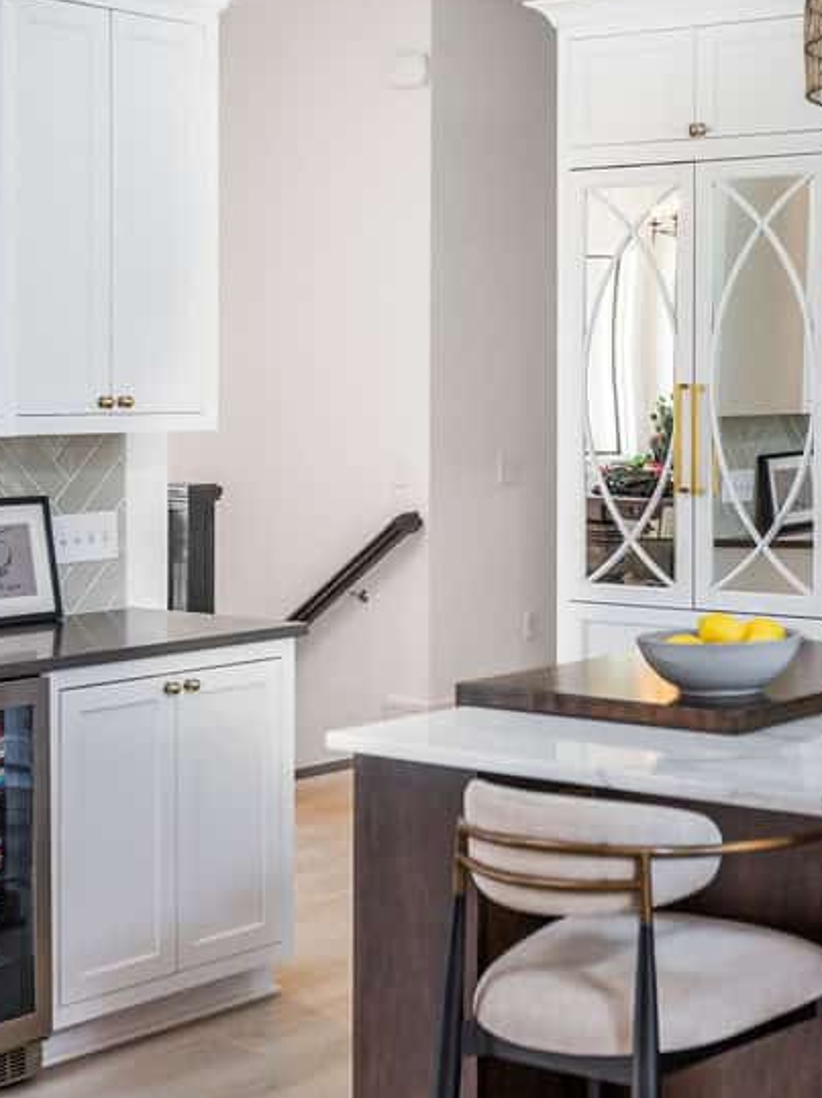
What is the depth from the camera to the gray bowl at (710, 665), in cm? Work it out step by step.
Opposite edges: (638, 648), (799, 653)
Real size parallel to the image plane ≈ 24.7 cm
Apparent size = sqrt((799 - 638)^2 + (653 - 648)^2) = 161 px
Focal length ≈ 1960 px
Distance from the camera = focal length * real size / apparent size = 1960 * 24.7 / 161 = 300.7 cm
